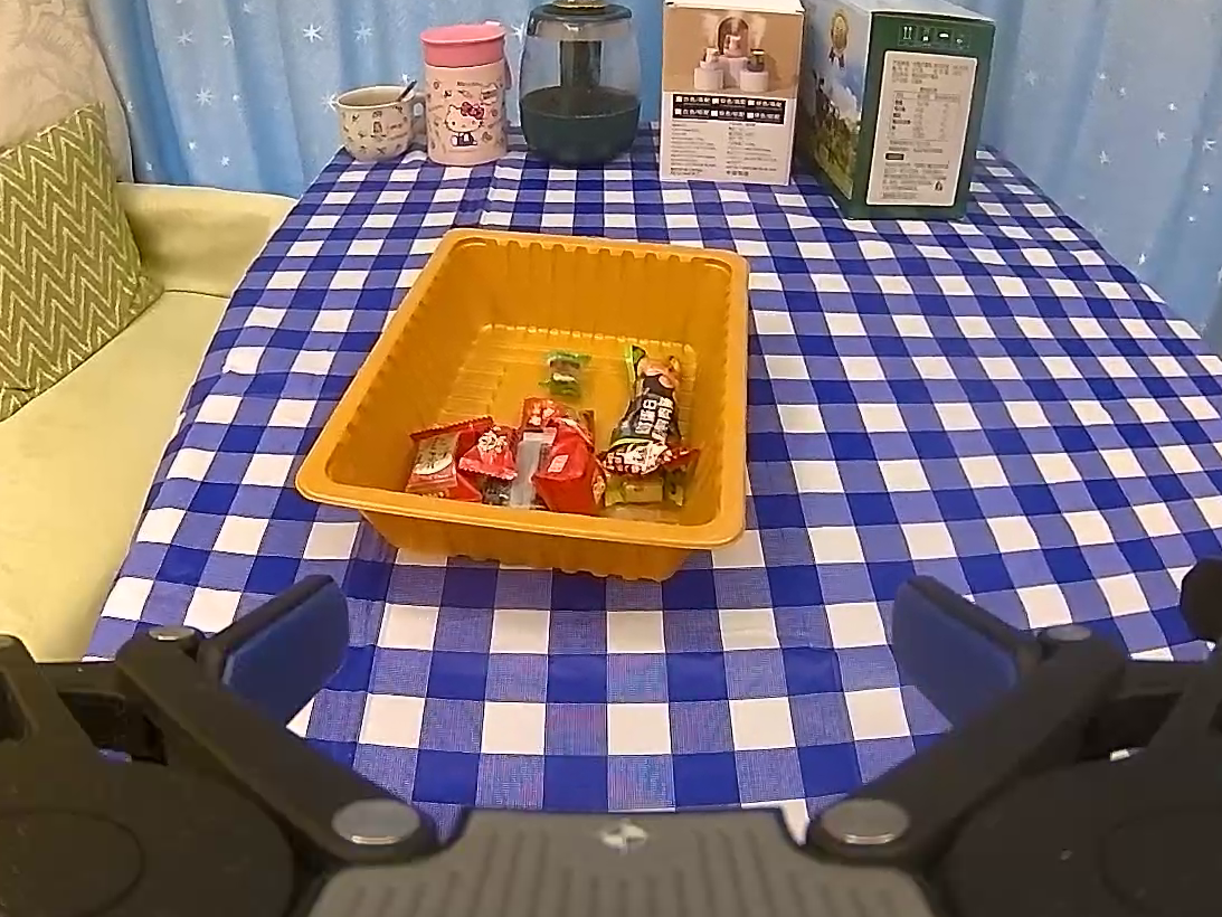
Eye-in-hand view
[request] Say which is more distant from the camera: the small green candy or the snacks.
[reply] the small green candy
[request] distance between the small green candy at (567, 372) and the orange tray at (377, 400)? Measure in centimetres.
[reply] 14.3 cm
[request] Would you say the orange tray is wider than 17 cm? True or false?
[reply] true
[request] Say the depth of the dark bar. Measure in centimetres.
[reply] 49.9 cm
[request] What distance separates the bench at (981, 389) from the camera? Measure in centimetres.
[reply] 56.5 cm
